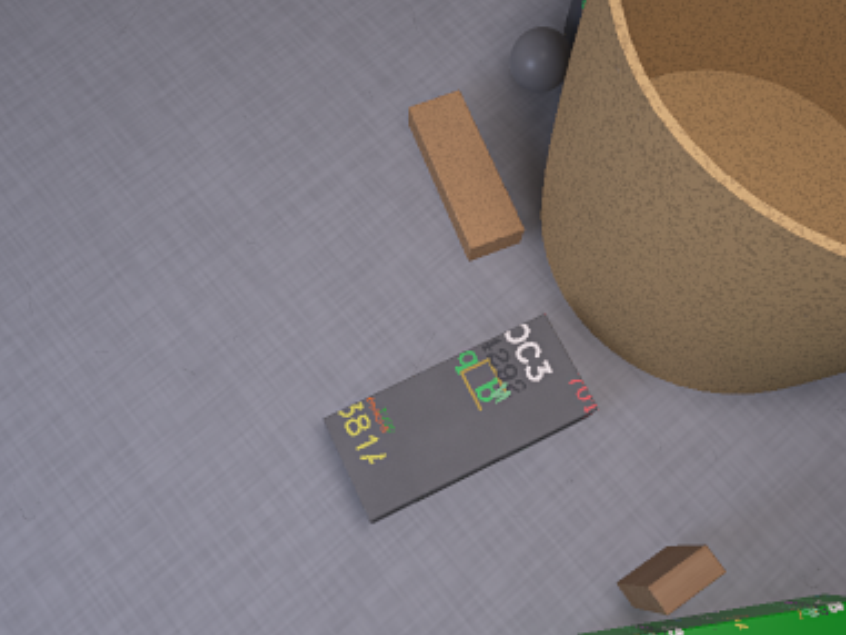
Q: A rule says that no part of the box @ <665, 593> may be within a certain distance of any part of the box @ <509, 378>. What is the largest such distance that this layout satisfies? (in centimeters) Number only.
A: 8.8
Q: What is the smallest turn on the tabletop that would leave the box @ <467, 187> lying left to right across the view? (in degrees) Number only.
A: 69
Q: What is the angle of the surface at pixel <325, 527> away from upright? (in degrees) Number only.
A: 90
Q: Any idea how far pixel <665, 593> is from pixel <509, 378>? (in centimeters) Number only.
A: 14.1
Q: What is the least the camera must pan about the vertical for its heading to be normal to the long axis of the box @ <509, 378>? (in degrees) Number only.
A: 26
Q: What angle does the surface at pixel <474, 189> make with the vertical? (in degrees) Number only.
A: 90
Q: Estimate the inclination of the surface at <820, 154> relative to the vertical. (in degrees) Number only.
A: 90
